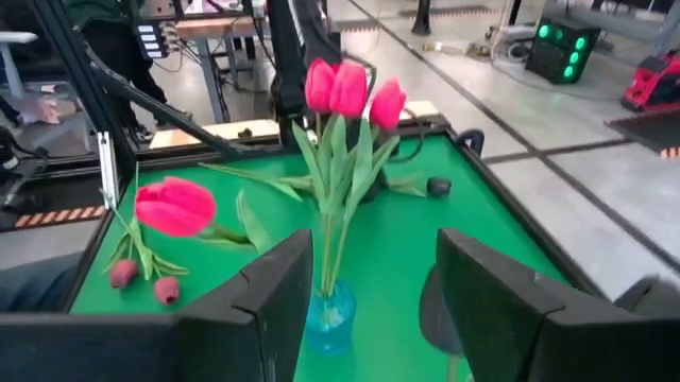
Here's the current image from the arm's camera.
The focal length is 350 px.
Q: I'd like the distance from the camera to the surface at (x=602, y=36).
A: 299.2 cm
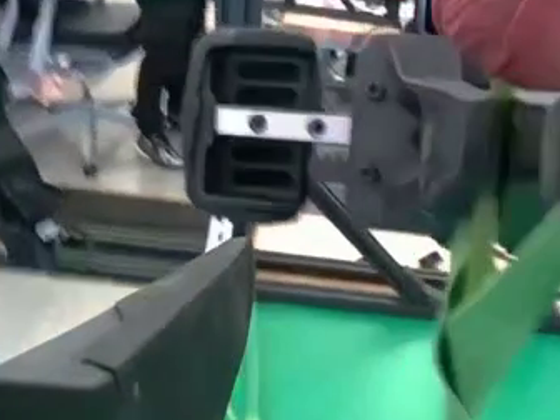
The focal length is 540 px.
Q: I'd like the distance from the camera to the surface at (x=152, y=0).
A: 221.8 cm
